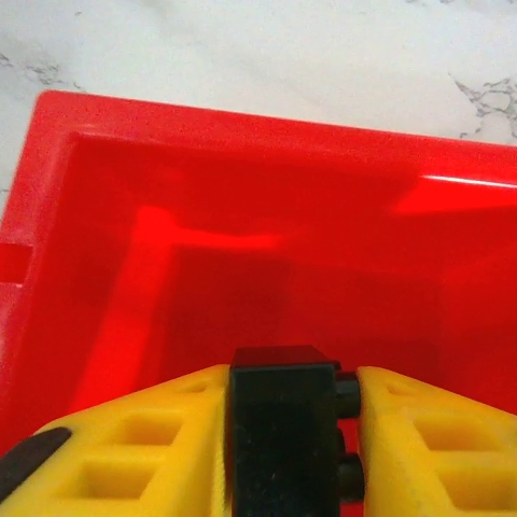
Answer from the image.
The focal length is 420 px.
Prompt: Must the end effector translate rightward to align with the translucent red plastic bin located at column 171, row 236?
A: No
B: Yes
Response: A

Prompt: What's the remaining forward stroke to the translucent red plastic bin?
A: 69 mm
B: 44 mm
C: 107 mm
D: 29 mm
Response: B

